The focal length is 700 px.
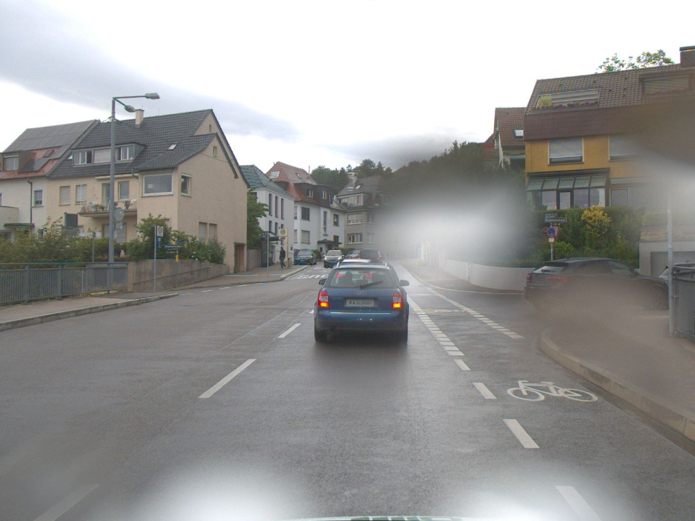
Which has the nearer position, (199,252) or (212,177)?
(199,252)

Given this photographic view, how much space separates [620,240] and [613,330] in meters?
22.0

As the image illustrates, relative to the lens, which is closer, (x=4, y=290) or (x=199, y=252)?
(x=4, y=290)

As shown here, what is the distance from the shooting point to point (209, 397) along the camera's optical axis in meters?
7.98

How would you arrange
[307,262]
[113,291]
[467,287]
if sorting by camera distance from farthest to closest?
1. [307,262]
2. [467,287]
3. [113,291]

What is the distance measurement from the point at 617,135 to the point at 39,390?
1421 inches

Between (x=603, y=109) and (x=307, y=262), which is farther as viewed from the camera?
(x=307, y=262)

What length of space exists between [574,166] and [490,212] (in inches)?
264

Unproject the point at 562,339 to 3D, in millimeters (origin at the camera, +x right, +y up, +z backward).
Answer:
(3834, -1340, -12391)

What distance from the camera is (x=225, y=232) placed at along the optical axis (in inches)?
2062

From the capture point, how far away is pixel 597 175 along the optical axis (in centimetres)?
3854

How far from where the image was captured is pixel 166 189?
50.6 meters

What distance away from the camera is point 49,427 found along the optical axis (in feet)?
21.3

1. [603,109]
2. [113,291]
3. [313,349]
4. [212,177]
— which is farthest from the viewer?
[212,177]

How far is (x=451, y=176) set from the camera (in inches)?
1793

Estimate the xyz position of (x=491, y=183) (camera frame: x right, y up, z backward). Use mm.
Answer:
(7341, 3747, -35664)

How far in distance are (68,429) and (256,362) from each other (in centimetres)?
427

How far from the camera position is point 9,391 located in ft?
28.5

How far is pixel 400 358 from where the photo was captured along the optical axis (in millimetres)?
11385

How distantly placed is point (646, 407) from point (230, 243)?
155 feet

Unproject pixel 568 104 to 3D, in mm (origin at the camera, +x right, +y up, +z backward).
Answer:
(12596, 8471, -39513)

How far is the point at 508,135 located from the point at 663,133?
69.0ft

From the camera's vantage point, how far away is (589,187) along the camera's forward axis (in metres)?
37.4
